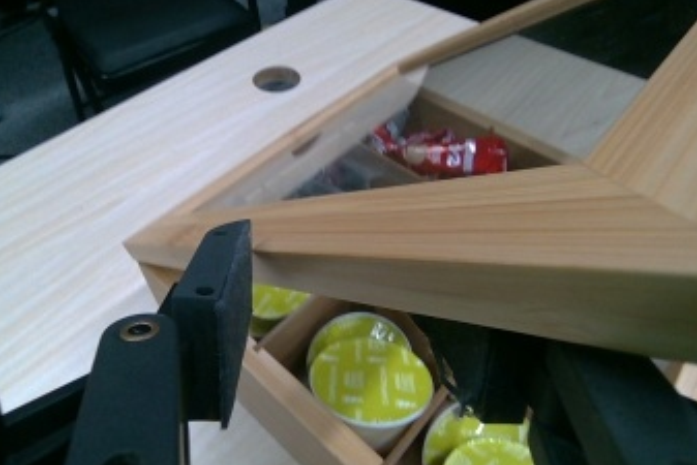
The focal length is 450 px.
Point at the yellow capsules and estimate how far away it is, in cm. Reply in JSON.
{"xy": [369, 373], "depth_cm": 19.9}
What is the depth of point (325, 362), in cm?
20.7
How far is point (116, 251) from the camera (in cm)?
32.6
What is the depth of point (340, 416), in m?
0.18
